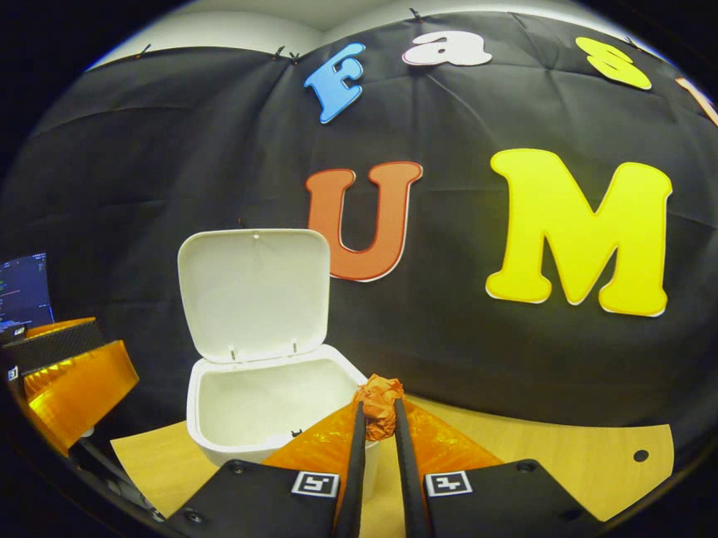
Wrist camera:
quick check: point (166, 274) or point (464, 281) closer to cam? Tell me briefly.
Point (166, 274) and point (464, 281) differ in depth, and the closer of them is point (464, 281).

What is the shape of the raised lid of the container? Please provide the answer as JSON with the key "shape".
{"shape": "rounded square"}

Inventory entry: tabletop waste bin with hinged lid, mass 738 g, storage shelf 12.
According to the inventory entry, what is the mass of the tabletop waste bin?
The recorded mass of the tabletop waste bin is 738 g.

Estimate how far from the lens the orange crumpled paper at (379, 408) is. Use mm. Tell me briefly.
In camera coordinates, the orange crumpled paper at (379, 408) has a depth of 125 mm.

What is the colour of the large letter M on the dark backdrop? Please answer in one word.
Yellow

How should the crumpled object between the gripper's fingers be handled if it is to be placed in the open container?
It should be held securely between the fingers, moved over the container's opening, and then released.

